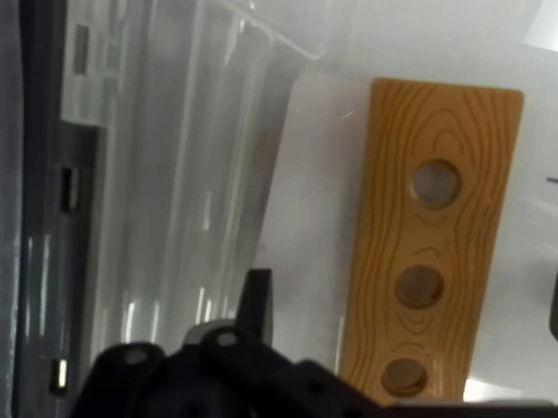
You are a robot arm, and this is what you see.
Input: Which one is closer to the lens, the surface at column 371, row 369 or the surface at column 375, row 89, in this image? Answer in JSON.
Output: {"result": "surface at column 375, row 89"}
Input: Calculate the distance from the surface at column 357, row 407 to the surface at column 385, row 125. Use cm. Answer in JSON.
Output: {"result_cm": 7.5}
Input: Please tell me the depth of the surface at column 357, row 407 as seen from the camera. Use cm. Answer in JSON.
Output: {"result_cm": 8.5}
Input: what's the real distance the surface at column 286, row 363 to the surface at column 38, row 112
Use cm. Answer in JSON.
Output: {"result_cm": 7.9}
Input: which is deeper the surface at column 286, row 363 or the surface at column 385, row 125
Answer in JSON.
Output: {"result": "surface at column 385, row 125"}
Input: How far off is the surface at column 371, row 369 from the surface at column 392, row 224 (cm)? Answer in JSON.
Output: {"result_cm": 4.7}
